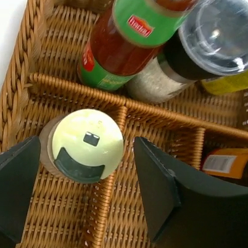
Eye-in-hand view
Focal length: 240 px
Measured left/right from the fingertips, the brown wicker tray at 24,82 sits 5.4 cm to the left.
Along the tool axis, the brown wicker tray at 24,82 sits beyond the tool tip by 7.2 cm.
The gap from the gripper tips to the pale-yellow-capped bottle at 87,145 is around 0.3 cm.
